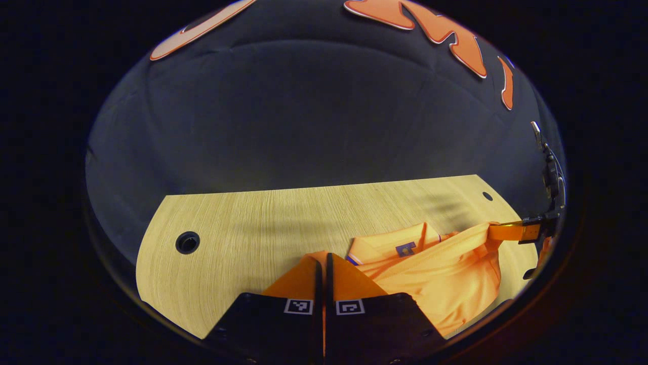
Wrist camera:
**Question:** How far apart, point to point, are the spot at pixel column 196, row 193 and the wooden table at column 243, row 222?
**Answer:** 14.8 cm

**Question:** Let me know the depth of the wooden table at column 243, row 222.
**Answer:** 22.2 cm

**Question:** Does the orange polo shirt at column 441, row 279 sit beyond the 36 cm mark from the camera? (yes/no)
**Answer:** No

